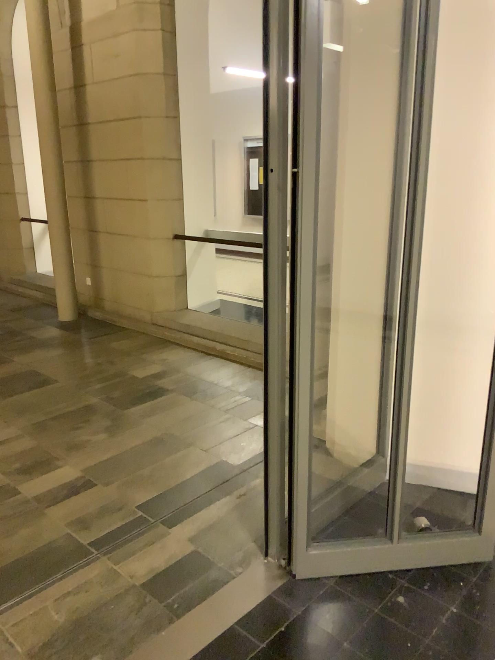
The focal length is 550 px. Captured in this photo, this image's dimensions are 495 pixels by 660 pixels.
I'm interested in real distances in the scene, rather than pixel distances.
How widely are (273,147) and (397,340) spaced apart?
0.80 meters

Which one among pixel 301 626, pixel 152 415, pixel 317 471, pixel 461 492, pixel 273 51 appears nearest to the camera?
pixel 273 51

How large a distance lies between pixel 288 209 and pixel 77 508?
1.78m

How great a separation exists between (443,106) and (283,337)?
3.46 ft

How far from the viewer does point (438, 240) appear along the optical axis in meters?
1.92

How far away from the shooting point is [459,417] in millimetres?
2320

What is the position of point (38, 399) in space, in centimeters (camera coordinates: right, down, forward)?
(-149, 55, 392)

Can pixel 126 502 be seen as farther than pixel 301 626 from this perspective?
Yes

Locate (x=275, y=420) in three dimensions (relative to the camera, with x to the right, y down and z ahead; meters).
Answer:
(0.11, 0.36, 2.05)

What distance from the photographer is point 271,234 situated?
189cm

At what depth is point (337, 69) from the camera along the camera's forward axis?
8.63 ft

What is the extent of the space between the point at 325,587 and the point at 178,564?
599 millimetres

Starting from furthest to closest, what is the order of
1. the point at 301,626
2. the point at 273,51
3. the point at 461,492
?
the point at 461,492 > the point at 301,626 > the point at 273,51

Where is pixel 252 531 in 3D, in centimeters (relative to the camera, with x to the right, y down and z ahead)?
(3, 93, 244)

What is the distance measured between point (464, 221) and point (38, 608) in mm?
2111

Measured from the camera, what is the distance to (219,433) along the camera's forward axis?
3385mm

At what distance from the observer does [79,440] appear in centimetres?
330

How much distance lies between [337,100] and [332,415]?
61.5 inches

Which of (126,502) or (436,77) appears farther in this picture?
(126,502)

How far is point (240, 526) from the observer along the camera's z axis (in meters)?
2.48

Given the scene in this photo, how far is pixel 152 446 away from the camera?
3227mm

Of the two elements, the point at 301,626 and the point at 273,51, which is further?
the point at 301,626

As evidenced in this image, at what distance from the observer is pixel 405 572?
2.19 m
